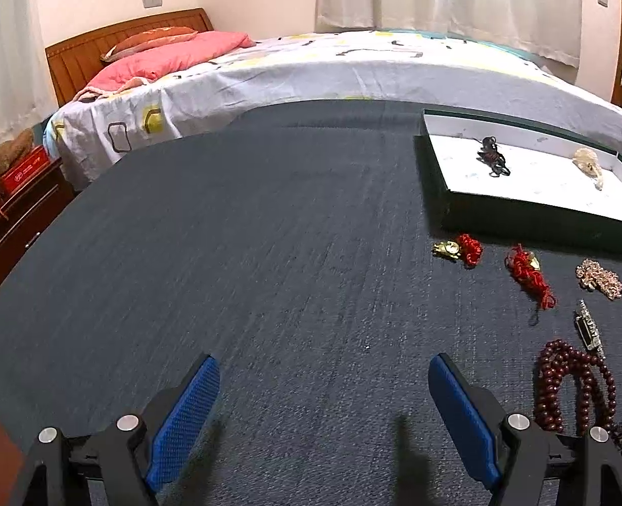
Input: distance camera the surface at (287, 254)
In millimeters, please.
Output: 224
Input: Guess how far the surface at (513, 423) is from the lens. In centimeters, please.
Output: 6.2
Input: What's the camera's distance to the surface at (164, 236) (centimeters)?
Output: 26.3
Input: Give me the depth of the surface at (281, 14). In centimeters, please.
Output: 164.0
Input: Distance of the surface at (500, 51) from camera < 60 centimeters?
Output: no
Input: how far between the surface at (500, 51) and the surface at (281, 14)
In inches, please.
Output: 54.3
